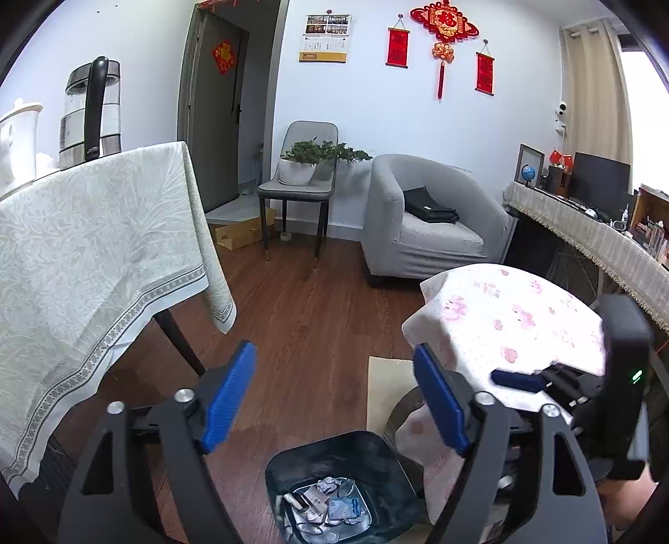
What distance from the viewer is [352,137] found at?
1.51 m

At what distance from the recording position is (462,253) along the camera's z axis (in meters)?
1.15

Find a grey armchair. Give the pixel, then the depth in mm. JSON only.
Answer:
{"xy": [427, 222], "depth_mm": 1248}

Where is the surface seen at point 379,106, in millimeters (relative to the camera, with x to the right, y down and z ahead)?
(308, -1101, 1376)

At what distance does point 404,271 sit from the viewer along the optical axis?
1.22 metres

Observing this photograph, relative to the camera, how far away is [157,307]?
1.241ft

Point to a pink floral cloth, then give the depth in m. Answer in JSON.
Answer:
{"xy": [514, 322], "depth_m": 0.325}

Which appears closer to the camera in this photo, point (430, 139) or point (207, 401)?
point (207, 401)

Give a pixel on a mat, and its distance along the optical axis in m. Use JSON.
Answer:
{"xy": [387, 389], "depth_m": 0.798}

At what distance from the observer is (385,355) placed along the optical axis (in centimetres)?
93.6

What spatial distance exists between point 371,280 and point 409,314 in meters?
0.31

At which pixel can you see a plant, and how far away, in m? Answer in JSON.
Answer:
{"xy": [298, 171], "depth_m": 1.321}

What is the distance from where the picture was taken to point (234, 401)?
0.309 feet

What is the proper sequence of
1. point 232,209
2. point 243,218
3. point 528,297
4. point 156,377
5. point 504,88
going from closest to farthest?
point 528,297
point 156,377
point 504,88
point 243,218
point 232,209

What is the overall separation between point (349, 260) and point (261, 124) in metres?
2.00

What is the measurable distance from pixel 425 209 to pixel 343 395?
1006 mm

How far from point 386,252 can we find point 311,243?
0.70m

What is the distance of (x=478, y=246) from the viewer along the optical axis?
1.15 metres

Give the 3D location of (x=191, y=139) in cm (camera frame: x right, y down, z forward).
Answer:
(-119.5, -117.1, 171.4)

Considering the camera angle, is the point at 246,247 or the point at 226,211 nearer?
the point at 246,247

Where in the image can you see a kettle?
(90, 113)

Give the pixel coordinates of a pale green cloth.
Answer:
[84,260]

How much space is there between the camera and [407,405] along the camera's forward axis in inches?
23.75
